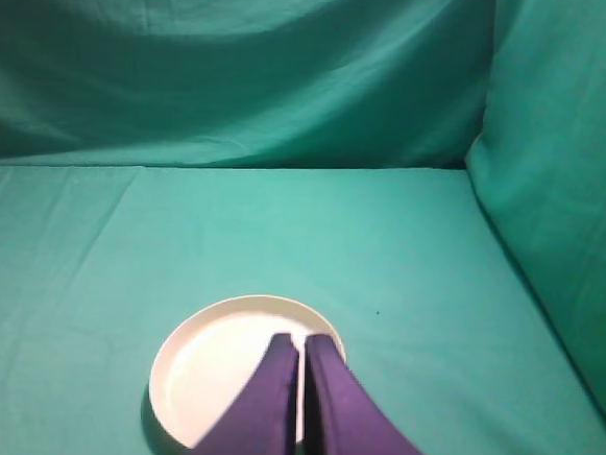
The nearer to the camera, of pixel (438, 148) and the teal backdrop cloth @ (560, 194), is the teal backdrop cloth @ (560, 194).
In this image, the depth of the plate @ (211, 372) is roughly fifty-one centimetres.
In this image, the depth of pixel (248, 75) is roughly seventy-five centimetres.
